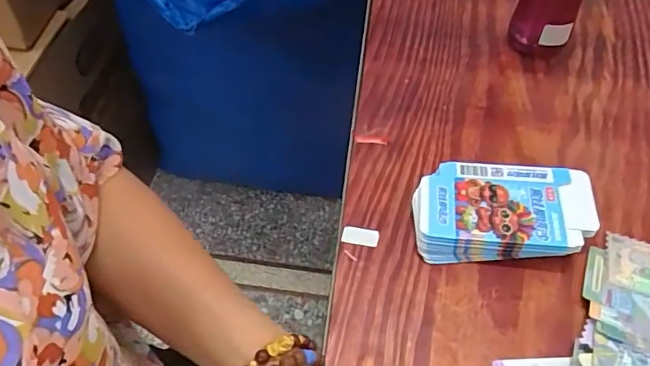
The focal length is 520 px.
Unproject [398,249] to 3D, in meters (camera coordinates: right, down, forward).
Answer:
(0.065, 0.059, 0.464)

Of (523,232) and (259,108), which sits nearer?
(523,232)

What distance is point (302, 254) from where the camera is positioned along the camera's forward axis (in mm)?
1202

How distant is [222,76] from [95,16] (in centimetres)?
34.6

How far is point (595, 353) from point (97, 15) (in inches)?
46.00

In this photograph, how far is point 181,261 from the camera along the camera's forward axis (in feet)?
1.068

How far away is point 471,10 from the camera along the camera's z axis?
0.688 metres

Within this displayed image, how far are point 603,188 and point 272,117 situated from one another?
0.756 meters

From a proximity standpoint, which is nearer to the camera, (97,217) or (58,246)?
(58,246)

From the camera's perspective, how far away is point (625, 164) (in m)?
0.522

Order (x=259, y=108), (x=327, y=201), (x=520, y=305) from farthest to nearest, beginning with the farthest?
1. (x=327, y=201)
2. (x=259, y=108)
3. (x=520, y=305)

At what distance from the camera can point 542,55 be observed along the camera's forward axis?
2.027ft

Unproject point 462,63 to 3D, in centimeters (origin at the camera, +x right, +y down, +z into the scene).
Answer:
(16.3, -14.1, 62.0)

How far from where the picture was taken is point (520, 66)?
61.6cm

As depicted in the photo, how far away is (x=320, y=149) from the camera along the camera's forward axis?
116.6 centimetres

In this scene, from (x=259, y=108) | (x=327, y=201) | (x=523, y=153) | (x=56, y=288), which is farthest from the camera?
(x=327, y=201)

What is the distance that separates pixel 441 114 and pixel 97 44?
941mm

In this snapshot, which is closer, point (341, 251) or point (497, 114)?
point (341, 251)

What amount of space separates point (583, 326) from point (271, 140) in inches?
34.31

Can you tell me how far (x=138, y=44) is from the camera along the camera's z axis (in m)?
1.094

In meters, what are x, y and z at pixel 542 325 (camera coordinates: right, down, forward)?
(0.173, 0.113, 0.416)

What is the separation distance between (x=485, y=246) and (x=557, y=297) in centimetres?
6.9

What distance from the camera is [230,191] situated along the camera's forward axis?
4.321ft
